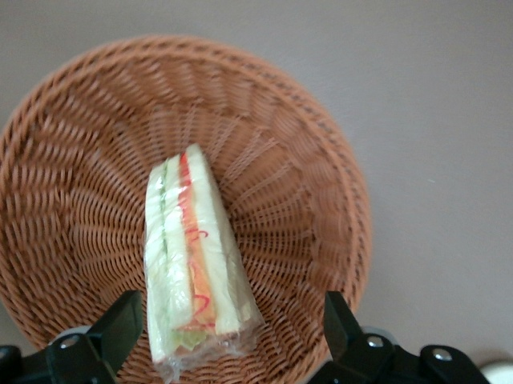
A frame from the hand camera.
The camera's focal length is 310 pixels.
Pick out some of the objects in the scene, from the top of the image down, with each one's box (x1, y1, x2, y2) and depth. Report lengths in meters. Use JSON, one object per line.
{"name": "brown wicker basket", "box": [0, 37, 371, 384], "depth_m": 0.256}
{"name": "wrapped sandwich", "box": [144, 145, 263, 382], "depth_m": 0.165}
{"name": "white round object", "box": [49, 326, 91, 345], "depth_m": 0.253}

